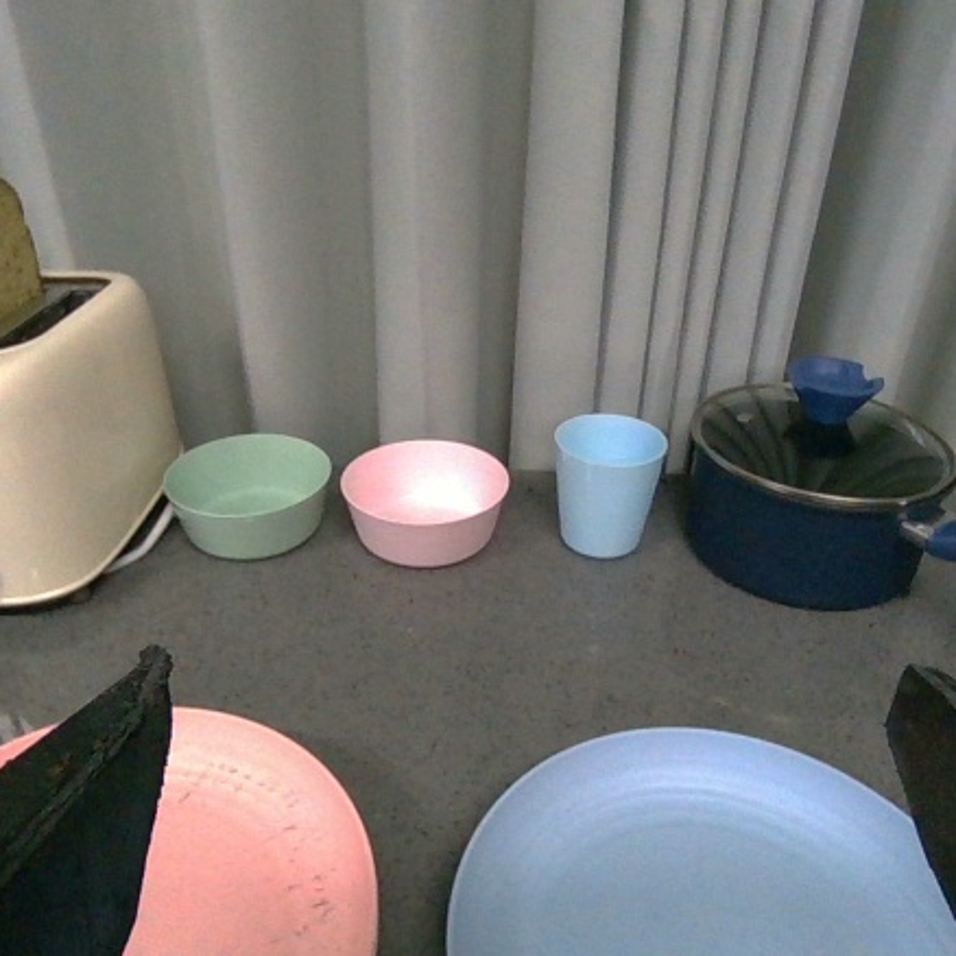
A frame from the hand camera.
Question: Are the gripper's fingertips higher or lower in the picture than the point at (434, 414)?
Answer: lower

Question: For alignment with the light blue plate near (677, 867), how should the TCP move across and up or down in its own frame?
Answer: right: 0.093 metres, down: 0.271 metres

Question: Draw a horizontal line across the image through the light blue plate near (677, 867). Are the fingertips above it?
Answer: yes

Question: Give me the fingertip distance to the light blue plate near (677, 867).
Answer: 0.337 metres

